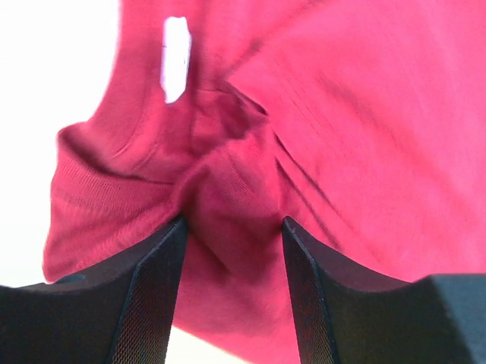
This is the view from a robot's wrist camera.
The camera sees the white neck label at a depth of 5.0 inches.
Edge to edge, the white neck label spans 0.4 inches.
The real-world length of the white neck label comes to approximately 1.4 inches.
